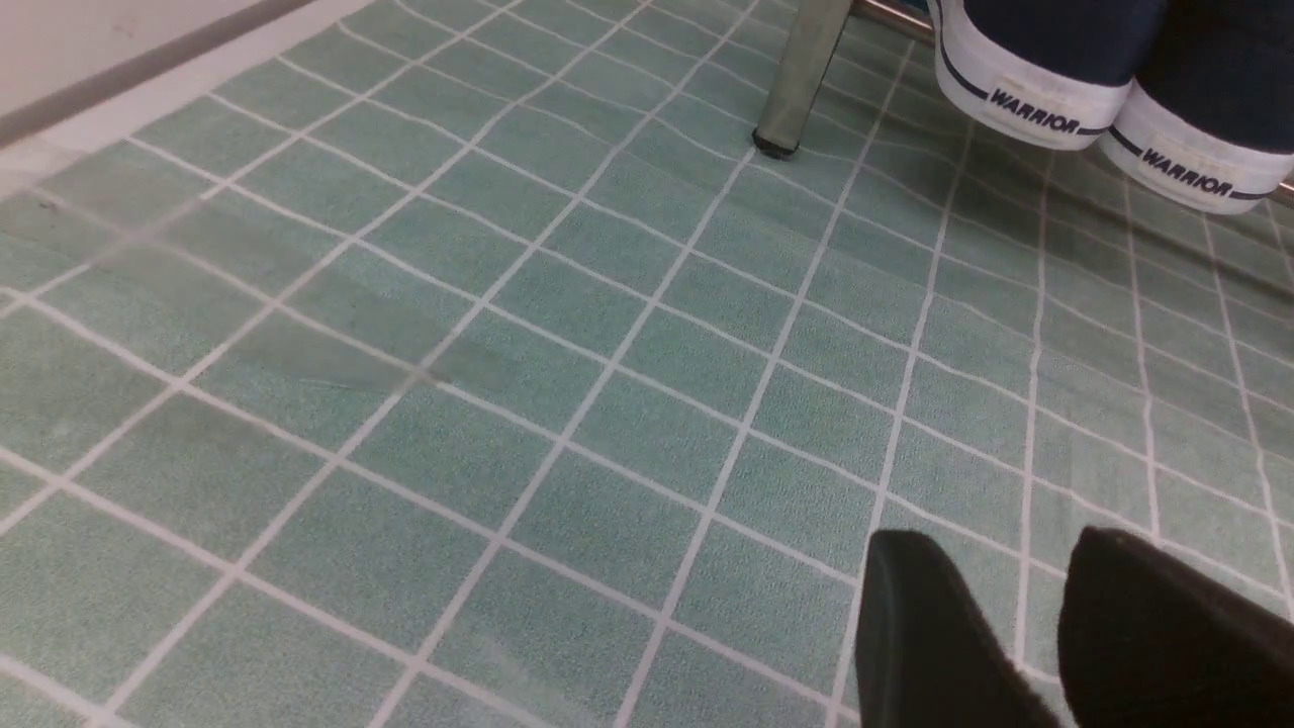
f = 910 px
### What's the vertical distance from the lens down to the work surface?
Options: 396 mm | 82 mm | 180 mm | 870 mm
180 mm

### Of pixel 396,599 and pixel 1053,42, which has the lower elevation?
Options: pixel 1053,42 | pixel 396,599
pixel 396,599

